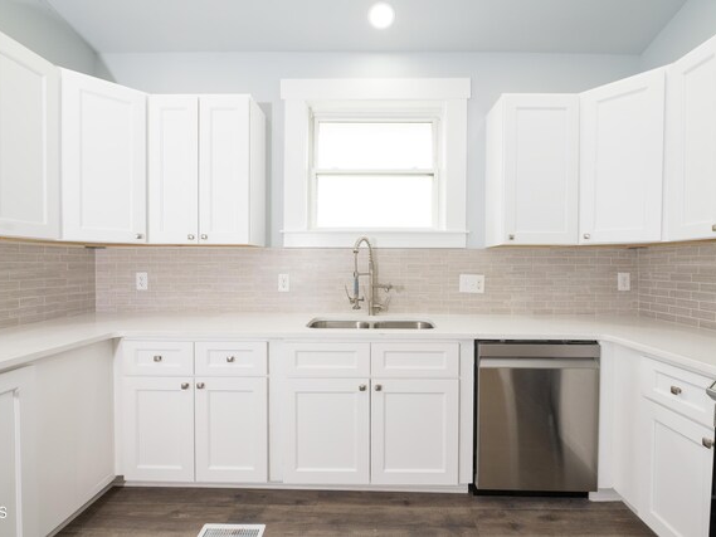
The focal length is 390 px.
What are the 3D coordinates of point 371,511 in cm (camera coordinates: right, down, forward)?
(7, 122, 196)

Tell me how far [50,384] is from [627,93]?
313 cm

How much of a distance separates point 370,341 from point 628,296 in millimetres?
1903

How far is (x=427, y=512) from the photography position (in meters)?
1.95

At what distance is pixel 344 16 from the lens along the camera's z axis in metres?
2.44

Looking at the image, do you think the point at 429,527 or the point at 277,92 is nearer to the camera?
the point at 429,527

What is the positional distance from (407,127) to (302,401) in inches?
77.7

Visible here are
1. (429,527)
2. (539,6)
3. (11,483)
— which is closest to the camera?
(11,483)

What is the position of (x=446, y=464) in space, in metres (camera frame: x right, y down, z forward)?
(0.46, 1.03, 2.02)

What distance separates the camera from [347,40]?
2583 mm

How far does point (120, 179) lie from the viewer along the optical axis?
2.25 meters

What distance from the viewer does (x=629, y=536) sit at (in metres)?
1.76

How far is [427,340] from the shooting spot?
2.02 metres

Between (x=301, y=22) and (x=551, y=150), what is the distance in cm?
175

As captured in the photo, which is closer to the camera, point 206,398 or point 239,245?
point 206,398

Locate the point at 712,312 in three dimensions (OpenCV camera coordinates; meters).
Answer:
(1.92, 0.24, 2.05)

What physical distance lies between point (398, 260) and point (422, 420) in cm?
107

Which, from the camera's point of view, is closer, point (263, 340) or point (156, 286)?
point (263, 340)

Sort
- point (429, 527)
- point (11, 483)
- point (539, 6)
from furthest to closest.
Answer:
1. point (539, 6)
2. point (429, 527)
3. point (11, 483)

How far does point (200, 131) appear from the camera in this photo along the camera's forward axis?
2340 mm

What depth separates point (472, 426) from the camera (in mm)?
2025

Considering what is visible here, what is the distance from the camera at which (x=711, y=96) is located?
5.42 feet

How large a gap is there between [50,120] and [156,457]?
182cm
